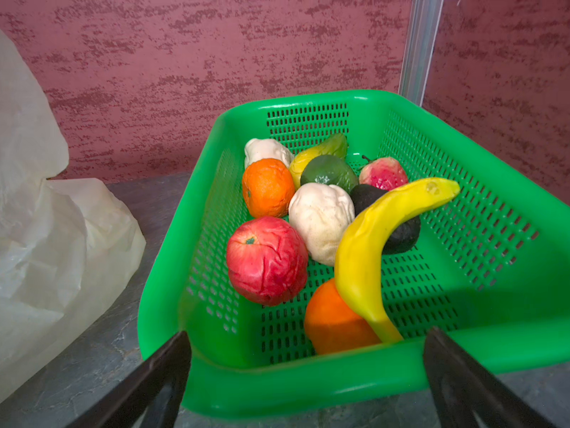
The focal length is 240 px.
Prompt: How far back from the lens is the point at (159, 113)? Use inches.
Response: 16.0 in.

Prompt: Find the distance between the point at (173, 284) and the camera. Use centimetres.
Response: 14.4 cm.

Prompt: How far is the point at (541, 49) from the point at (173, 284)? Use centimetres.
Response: 37.9 cm.

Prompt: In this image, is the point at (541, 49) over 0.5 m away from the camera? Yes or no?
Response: No.

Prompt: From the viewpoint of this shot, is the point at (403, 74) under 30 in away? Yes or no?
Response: Yes.

